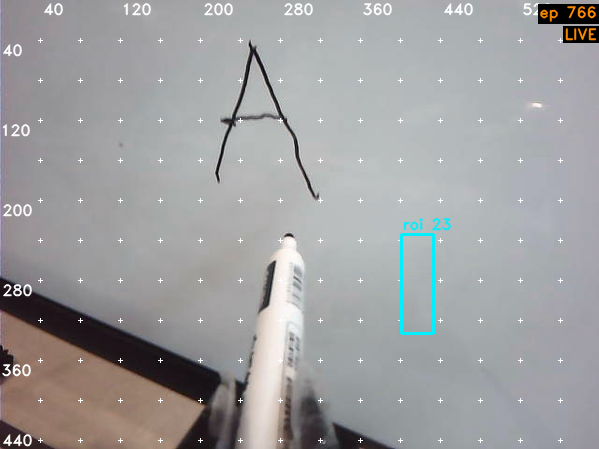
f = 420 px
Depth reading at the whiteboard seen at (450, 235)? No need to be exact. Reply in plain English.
Depth: 0.27 meters.
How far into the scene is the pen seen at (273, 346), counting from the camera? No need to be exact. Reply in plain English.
Roughly 0.11 meters.
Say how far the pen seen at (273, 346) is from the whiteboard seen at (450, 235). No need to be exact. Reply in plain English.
approx 0.19 meters
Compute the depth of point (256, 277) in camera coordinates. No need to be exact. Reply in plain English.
It's roughly 0.35 meters from the lens.
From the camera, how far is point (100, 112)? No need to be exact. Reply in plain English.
Its depth is about 0.35 meters.
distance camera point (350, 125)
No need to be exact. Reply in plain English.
The camera is 0.27 meters from point (350, 125).
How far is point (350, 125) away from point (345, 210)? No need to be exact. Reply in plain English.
I'd say 0.06 meters.
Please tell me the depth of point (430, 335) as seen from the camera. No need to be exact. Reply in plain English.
Around 0.31 meters.
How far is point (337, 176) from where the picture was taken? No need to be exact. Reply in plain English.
Around 0.29 meters.
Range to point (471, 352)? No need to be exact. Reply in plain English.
0.30 meters from the camera.
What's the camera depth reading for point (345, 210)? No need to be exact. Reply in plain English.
Looks like 0.30 meters.
